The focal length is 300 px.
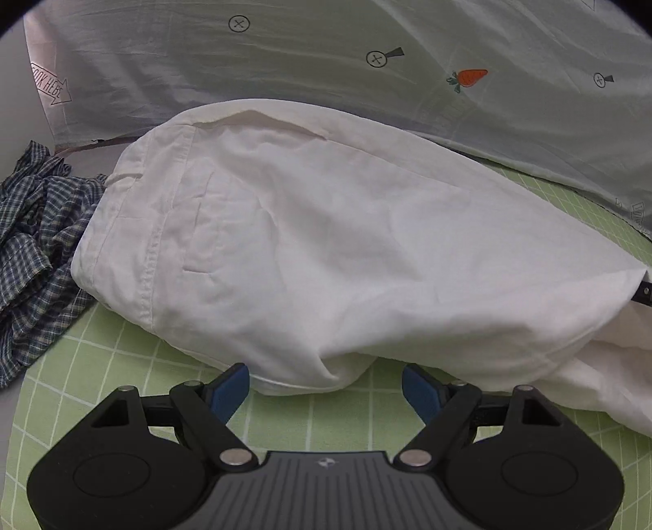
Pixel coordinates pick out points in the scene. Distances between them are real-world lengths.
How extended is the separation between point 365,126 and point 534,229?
217 mm

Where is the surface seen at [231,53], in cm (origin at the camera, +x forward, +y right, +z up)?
(30.2, -12.8, 33.3)

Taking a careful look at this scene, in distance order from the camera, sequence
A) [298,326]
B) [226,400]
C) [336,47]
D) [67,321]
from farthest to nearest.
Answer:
1. [336,47]
2. [67,321]
3. [298,326]
4. [226,400]

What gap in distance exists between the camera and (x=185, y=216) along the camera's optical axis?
0.575 ft

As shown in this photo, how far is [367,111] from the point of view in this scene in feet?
1.256

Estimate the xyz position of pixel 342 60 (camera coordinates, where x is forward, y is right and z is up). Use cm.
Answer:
(31.7, 2.4, 31.6)

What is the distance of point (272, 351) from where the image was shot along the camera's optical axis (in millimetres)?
153

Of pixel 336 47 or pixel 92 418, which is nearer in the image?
pixel 92 418

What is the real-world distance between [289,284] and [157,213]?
0.358 ft

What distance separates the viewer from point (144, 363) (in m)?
0.185

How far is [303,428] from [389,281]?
105 millimetres

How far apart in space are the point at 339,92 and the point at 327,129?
183 mm

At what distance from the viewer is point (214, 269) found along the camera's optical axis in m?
0.162

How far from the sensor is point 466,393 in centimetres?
9.1

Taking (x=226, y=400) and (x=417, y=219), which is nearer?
(x=226, y=400)

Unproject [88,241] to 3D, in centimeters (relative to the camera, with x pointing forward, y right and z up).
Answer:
(17.2, -17.4, 4.1)

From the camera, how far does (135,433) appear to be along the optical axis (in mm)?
61

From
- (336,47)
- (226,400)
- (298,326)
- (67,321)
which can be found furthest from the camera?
(336,47)

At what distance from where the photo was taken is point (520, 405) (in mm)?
76

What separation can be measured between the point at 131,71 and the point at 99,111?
0.315 ft

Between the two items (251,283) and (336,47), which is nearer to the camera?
(251,283)

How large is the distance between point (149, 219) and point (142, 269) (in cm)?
4.2

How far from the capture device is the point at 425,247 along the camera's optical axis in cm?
23.6
